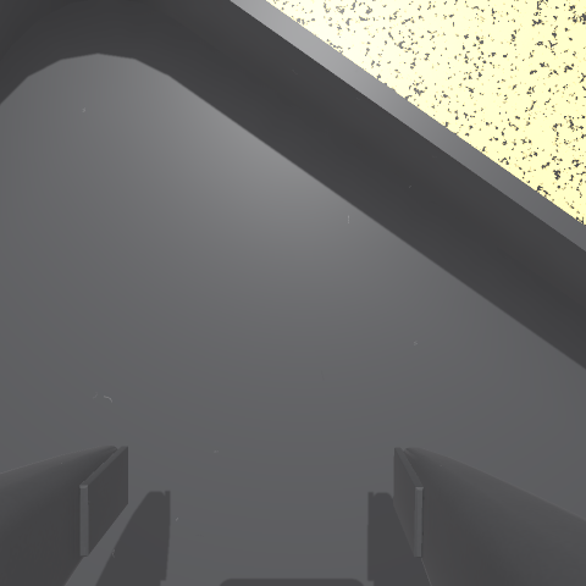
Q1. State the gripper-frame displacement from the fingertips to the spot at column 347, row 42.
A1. The spot at column 347, row 42 is 2.7 centimeters to the right, 13.7 centimeters up and 6.0 centimeters forward.

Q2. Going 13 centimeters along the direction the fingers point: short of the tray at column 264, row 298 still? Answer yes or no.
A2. No.

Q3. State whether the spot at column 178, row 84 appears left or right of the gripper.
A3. Confirmed: left.

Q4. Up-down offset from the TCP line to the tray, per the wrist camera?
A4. I'd say 4.3 centimeters up.

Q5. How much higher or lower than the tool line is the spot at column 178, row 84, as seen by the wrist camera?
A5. 12.0 centimeters up in the tool frame.

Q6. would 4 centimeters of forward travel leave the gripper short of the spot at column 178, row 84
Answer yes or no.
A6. Yes.

